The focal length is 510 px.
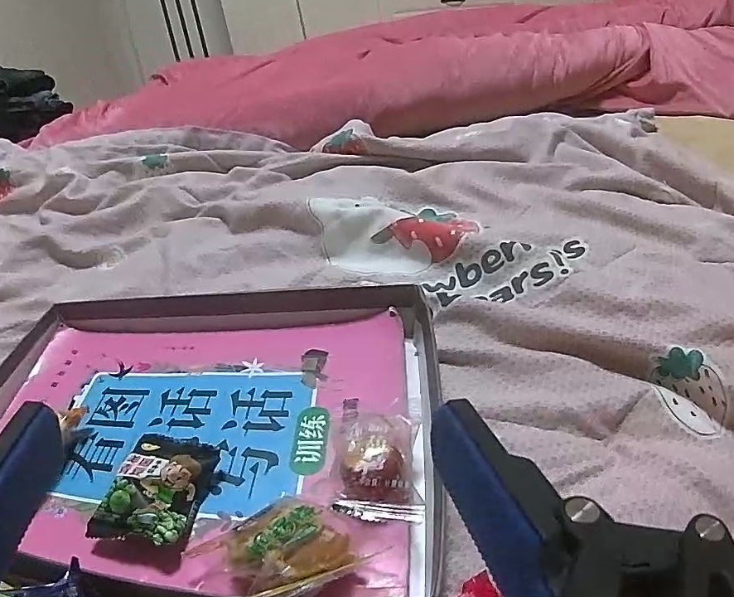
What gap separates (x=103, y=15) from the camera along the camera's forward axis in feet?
8.775

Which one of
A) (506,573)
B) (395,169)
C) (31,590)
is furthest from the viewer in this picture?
(395,169)

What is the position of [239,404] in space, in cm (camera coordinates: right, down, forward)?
(-7.8, 6.7, 30.9)

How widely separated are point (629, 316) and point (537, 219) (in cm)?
15.5

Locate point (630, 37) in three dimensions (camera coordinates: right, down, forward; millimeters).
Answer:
(520, -455, 766)

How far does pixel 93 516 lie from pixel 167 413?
3.81 inches

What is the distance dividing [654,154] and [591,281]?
9.07 inches

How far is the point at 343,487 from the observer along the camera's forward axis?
0.254 metres

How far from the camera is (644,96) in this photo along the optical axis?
755mm

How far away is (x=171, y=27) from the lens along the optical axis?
283.1 centimetres

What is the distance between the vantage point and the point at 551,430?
0.896ft

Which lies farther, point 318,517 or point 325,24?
point 325,24

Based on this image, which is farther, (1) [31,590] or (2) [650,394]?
(2) [650,394]

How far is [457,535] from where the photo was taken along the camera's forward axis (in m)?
0.223

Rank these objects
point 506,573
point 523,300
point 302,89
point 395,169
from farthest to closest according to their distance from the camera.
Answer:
1. point 302,89
2. point 395,169
3. point 523,300
4. point 506,573

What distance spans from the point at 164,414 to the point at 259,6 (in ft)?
8.374

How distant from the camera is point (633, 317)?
0.301 metres

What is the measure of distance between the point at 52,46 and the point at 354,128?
261.8 cm

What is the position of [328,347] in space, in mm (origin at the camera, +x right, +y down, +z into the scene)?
(-26, 34, 349)

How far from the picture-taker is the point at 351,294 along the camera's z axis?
361mm

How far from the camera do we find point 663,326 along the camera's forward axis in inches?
11.33

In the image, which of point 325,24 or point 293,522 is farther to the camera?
point 325,24

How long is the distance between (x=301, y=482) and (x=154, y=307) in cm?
19.5
